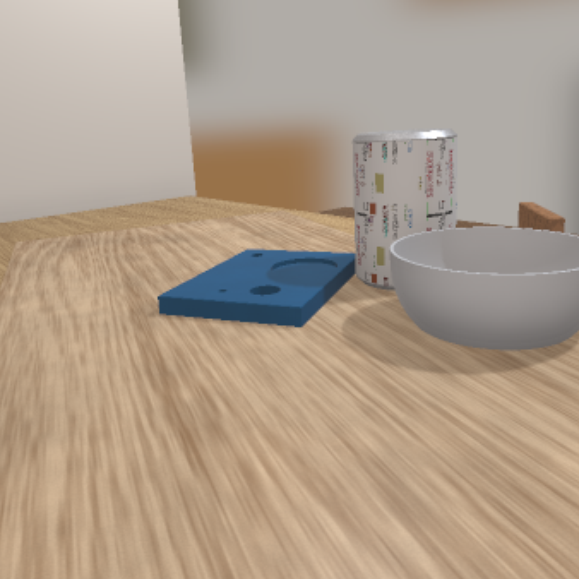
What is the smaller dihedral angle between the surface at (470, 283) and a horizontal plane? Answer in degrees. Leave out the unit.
89
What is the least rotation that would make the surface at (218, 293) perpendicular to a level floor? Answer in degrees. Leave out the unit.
88
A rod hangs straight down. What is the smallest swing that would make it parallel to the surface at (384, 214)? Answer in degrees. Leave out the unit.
0
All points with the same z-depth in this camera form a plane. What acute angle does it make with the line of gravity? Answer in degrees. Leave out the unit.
17
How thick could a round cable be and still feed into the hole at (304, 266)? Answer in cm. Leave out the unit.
5
